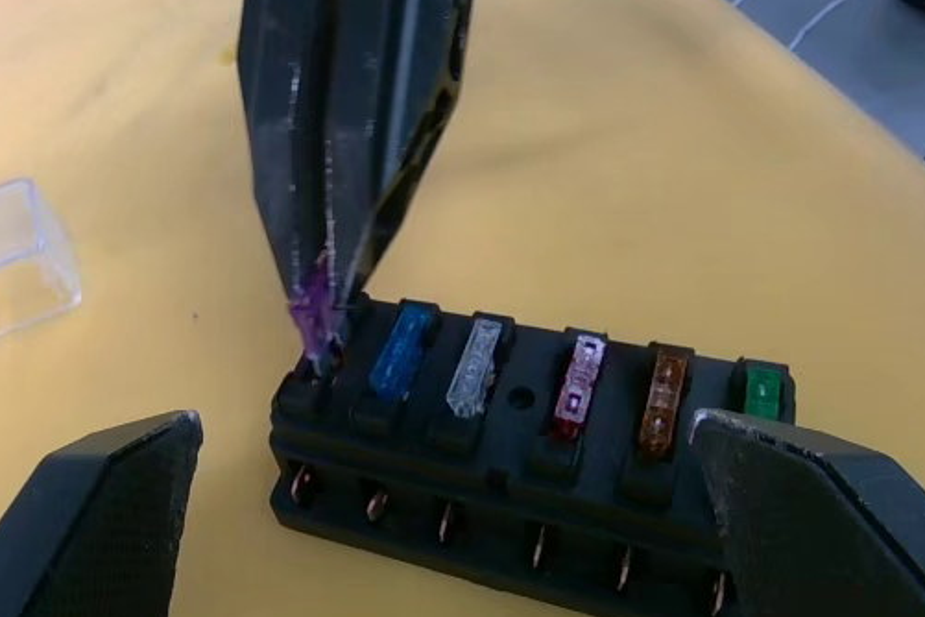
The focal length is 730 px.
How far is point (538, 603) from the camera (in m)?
0.136
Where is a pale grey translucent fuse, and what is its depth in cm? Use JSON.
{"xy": [477, 366], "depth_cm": 13.7}
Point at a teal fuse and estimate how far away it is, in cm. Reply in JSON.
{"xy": [390, 377], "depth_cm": 13.6}
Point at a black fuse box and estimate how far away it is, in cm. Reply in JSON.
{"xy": [595, 529], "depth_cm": 12.3}
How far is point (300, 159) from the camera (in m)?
0.109
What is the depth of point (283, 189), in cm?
11.2
